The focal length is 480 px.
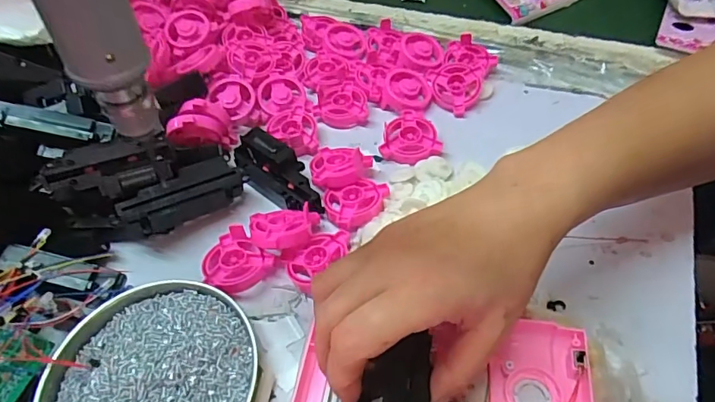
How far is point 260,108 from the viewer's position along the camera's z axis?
471 mm

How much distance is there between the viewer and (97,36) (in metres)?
0.196

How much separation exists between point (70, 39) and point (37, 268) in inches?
7.85

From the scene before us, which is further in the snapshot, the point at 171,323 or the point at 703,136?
the point at 171,323

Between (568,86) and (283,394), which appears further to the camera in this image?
(568,86)

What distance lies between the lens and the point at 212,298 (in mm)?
339

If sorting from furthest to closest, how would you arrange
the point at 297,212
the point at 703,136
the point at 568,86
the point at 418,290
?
the point at 568,86 → the point at 297,212 → the point at 703,136 → the point at 418,290

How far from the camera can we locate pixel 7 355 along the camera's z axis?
0.304 m

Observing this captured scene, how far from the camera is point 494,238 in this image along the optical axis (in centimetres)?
23.0

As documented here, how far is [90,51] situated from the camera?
198 millimetres

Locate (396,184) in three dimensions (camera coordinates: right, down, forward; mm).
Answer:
(33, -14, 409)

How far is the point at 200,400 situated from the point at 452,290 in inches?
7.56

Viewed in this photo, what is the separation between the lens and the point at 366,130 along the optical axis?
46.9 cm

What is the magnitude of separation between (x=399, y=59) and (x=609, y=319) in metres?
0.313

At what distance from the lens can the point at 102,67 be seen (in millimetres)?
203

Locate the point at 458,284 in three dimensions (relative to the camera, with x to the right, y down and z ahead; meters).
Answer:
(0.046, 0.038, 0.219)

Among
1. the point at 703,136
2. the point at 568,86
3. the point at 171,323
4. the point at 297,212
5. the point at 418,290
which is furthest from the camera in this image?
the point at 568,86

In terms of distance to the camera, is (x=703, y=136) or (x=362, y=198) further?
(x=362, y=198)

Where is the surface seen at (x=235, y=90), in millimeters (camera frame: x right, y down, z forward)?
(-119, -108, 473)

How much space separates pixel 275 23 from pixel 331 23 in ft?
0.228

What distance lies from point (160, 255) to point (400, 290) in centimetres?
24.9

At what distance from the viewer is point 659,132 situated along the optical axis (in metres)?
0.268
